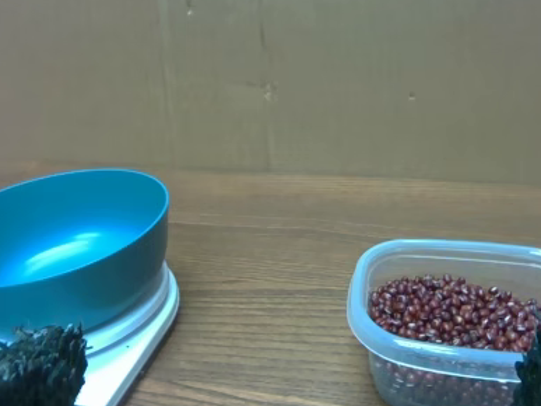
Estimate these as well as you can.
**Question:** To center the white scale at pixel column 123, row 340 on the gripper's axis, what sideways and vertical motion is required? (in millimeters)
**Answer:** Move 133mm left and 165mm down.

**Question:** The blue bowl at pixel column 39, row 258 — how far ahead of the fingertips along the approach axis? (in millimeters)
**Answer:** Around 250mm forward.

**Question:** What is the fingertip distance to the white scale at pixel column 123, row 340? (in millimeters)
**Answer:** Around 274mm, I'd say.

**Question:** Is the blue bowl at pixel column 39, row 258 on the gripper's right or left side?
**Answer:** Left, I think.

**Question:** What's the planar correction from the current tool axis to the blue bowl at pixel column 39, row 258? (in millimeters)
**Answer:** It's 230mm left and 146mm down.

